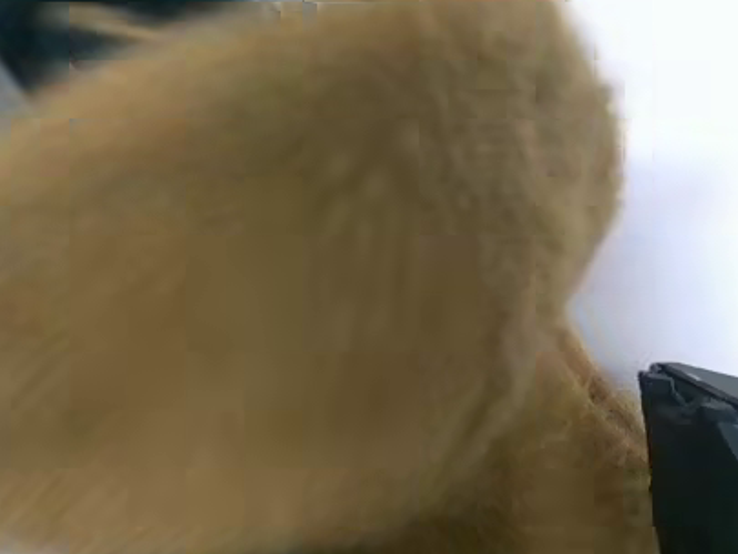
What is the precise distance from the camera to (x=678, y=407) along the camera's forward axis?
0.080m

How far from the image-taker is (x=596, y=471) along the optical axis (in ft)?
0.311

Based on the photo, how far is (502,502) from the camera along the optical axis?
0.092 meters

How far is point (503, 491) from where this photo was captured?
92 millimetres

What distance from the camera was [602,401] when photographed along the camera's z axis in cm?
10.2

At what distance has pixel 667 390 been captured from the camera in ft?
0.271

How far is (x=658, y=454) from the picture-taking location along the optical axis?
0.082 metres

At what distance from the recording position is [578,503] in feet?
0.304

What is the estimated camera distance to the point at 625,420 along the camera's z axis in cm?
10.0

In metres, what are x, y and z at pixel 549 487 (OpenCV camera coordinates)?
(0.024, 0.028, 0.093)
